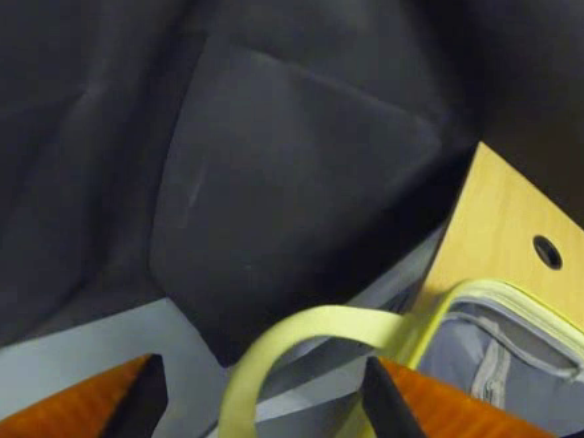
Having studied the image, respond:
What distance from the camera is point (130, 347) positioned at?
2.300 ft

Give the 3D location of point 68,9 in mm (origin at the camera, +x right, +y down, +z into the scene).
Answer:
(-193, -202, 289)

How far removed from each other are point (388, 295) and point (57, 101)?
51.4cm

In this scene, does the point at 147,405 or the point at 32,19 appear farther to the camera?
the point at 32,19

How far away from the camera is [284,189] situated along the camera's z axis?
629 mm

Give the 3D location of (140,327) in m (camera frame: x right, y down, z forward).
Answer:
(-0.280, 0.234, 0.736)

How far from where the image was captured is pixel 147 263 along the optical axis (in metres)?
0.746

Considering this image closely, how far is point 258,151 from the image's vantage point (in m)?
0.602

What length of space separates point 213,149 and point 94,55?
0.270 m

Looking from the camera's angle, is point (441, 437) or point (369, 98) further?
point (369, 98)

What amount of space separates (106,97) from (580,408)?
54.4 centimetres

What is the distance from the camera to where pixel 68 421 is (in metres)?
0.090

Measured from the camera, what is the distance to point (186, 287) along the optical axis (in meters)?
0.767

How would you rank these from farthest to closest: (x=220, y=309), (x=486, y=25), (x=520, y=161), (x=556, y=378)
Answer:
(x=220, y=309), (x=520, y=161), (x=486, y=25), (x=556, y=378)

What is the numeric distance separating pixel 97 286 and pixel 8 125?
40.9cm

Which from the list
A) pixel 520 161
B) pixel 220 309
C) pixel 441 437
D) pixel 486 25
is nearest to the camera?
pixel 441 437

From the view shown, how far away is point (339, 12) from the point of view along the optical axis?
488 mm

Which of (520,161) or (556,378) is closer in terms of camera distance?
(556,378)

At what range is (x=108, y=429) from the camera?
0.090 metres

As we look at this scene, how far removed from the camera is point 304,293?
2.370 ft

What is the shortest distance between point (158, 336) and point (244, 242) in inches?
10.92

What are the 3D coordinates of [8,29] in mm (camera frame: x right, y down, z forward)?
(-233, -172, 259)

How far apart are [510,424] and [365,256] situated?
57.3 cm
